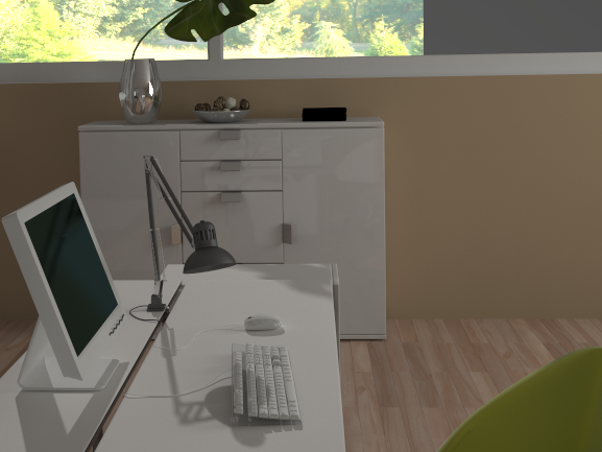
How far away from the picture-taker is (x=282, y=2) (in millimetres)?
4868

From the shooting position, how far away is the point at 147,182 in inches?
107

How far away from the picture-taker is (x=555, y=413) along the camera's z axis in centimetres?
204

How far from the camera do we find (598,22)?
487 cm

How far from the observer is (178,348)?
2.41 meters

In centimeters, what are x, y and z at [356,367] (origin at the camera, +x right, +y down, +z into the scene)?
(25, 64, 433)

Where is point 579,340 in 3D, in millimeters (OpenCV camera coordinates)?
(1369, 554, 4699)

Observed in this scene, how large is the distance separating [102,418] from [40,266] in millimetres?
342

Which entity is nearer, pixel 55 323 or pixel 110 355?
pixel 55 323

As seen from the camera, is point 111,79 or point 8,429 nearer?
point 8,429

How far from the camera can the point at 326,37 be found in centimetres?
490

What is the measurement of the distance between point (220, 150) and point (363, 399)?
4.57 feet

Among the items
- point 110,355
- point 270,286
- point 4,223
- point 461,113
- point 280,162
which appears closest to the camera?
point 4,223

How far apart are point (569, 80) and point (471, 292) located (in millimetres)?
1236

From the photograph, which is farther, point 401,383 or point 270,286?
point 401,383

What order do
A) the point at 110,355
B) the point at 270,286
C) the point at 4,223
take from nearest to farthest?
1. the point at 4,223
2. the point at 110,355
3. the point at 270,286

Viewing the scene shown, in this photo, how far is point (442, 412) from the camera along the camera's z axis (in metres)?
3.82

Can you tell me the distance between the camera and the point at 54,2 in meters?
4.88

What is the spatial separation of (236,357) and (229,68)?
293 centimetres

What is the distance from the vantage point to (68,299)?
6.74ft

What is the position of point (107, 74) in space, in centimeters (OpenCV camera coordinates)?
(-106, -82, 493)

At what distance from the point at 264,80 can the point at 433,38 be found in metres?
0.94

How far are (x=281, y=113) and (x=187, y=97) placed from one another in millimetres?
511
